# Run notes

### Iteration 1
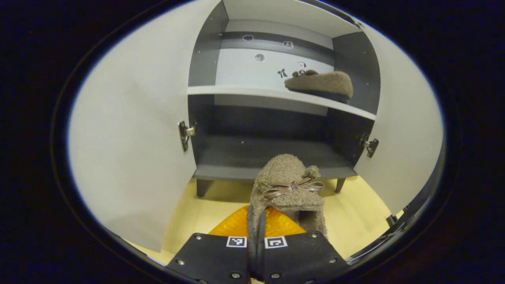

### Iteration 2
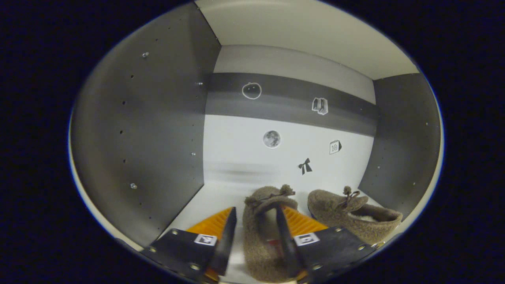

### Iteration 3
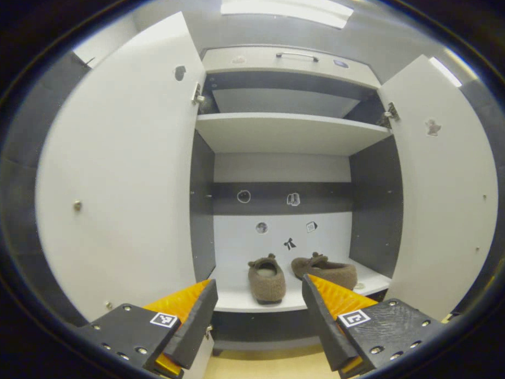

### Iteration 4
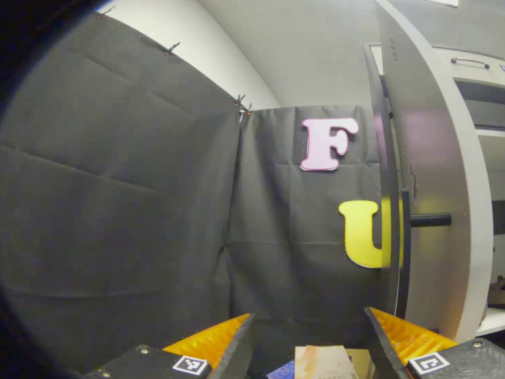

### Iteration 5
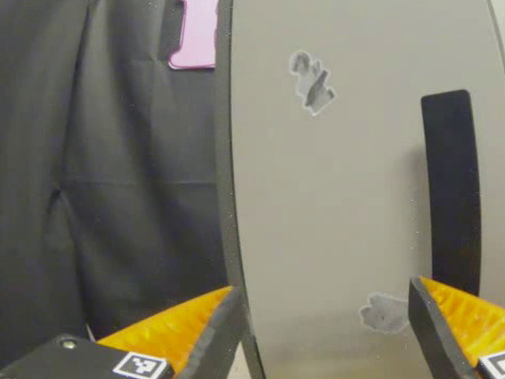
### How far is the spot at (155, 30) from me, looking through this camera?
Approximately 102.5 centimeters.

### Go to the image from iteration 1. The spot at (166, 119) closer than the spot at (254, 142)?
yep

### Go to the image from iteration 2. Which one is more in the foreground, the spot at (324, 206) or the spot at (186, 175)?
Going with the spot at (324, 206).

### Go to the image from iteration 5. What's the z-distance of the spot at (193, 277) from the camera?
Roughly 95.9 centimeters from the viewpoint.

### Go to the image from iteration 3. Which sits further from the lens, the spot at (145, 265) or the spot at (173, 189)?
It would be the spot at (173, 189).

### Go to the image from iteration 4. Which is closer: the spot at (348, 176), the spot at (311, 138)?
That's the spot at (348, 176).

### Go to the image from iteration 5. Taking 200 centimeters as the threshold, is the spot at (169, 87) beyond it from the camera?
nope

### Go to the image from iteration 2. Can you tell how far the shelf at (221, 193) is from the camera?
The depth is 30.2 centimeters.

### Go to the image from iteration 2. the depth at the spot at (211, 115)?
I'd estimate 29.0 centimeters.

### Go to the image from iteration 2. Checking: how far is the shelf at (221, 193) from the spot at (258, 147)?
Somewhere around 16.8 centimeters.

